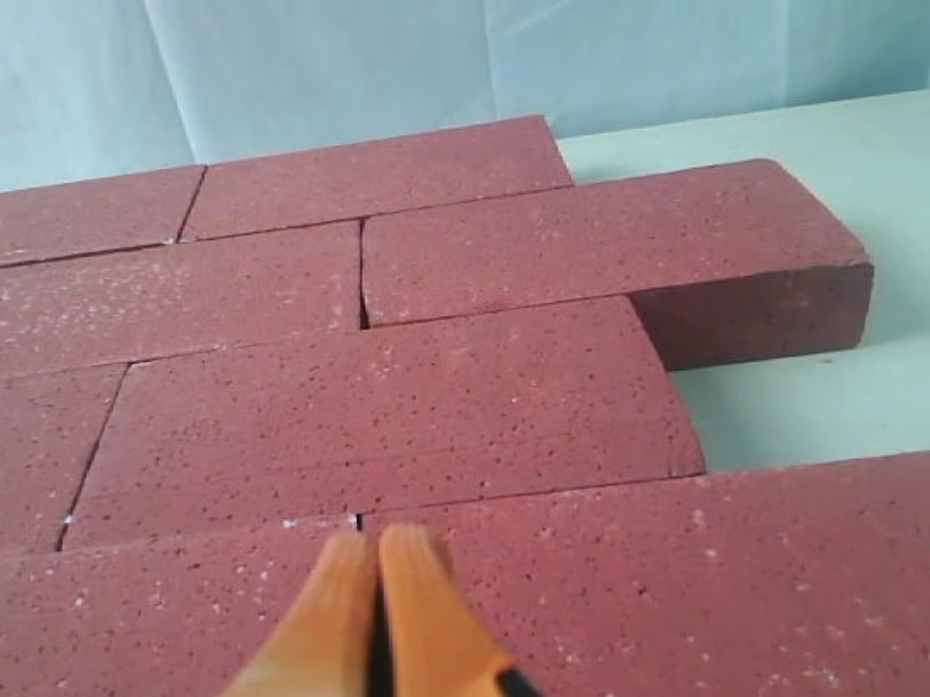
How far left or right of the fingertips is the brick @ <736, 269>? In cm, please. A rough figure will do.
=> right: 17
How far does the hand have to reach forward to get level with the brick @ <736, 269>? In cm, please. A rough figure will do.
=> 28
